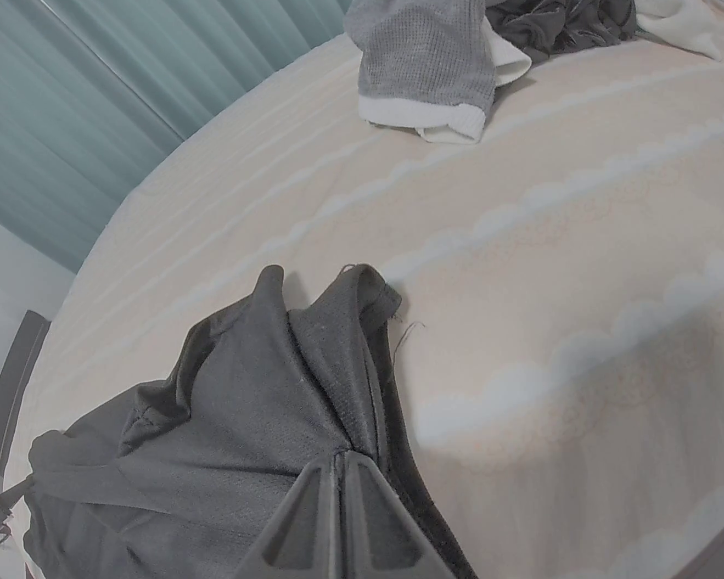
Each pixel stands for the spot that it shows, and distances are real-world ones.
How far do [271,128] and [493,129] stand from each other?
34.3cm

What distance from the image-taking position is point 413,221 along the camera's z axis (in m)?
0.163

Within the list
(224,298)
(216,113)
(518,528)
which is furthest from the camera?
(216,113)

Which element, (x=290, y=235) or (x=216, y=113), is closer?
(x=290, y=235)

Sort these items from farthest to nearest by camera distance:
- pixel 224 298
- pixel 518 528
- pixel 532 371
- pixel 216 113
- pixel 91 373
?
1. pixel 216 113
2. pixel 91 373
3. pixel 224 298
4. pixel 532 371
5. pixel 518 528

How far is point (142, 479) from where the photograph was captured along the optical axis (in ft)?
0.379

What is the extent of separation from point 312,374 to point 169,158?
1.284 metres

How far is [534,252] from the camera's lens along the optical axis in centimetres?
12.2

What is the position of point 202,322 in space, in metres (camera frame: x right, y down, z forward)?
(-0.100, 0.020, 0.162)

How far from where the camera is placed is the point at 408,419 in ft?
0.348

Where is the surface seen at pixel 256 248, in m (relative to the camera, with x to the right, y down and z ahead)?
(-0.085, -0.034, 0.221)

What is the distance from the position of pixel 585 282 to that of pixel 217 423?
18.4 cm

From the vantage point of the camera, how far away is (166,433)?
0.440ft

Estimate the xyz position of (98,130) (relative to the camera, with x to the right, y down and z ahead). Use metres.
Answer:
(-1.337, -0.870, 1.001)

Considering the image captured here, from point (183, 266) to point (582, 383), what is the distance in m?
0.337

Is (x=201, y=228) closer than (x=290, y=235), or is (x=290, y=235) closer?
(x=290, y=235)

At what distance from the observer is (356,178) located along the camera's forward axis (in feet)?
0.697

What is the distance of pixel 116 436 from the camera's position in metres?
0.156

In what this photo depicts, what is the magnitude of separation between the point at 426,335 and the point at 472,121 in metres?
0.154

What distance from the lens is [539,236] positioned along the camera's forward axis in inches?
4.93

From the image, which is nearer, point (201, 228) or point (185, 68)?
point (201, 228)

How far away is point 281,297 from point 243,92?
141.2 cm

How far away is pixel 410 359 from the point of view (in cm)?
12.0
